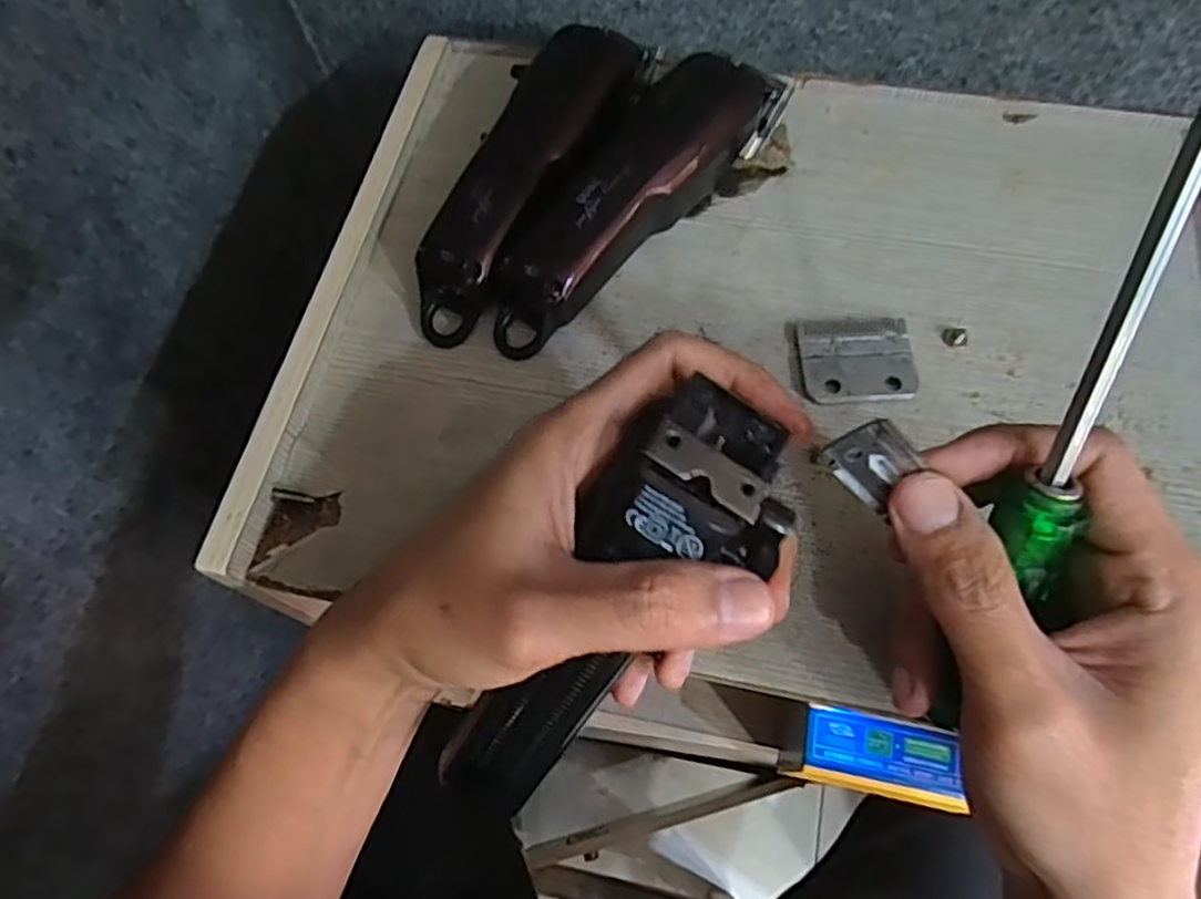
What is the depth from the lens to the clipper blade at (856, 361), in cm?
31.2
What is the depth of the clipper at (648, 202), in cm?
32.9
